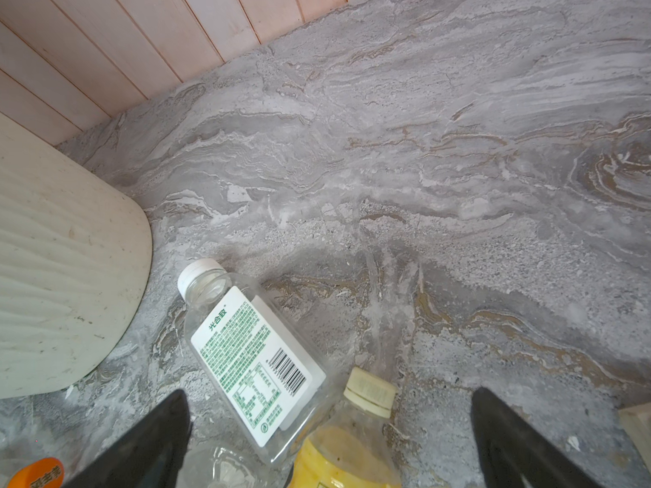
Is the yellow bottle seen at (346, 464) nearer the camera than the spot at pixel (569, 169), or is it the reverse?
I'd say the yellow bottle seen at (346, 464).
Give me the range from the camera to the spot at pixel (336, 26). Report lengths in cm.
35.6 centimetres or so.
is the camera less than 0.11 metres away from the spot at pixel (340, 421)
Nope.
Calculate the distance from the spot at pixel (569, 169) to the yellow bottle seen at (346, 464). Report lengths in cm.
approx 24.7 centimetres
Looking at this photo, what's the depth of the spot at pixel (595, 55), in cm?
The depth is 24.0 centimetres.
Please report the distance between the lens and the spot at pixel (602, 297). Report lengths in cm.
It's 18.4 centimetres away.
